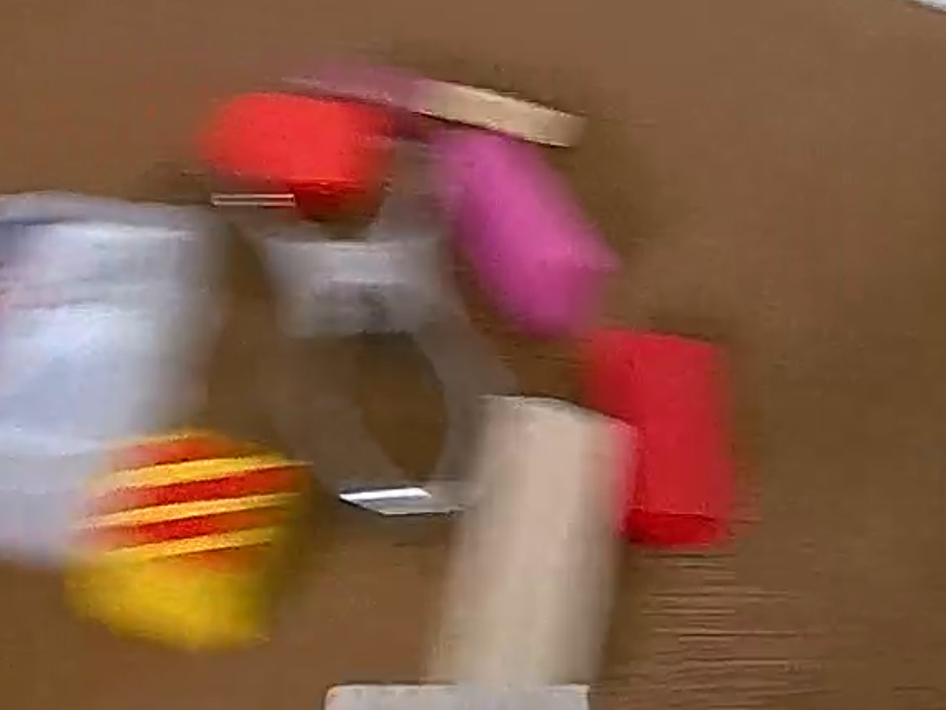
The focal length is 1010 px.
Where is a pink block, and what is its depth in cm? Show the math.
Location: (539, 262)
Endpoints: (467, 263), (568, 193)
Span in pixels = √((568 - 467)² + (263 - 193)²) = 123 px
Real span ≈ 3.6 cm
Depth = focal length × real span / span in pixels = 1010 × 3.6 / 123 = 29.6 cm
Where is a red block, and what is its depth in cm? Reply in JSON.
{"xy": [658, 383], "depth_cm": 27.3}
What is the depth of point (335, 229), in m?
0.295
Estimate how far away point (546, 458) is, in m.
0.243
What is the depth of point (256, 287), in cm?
28.2
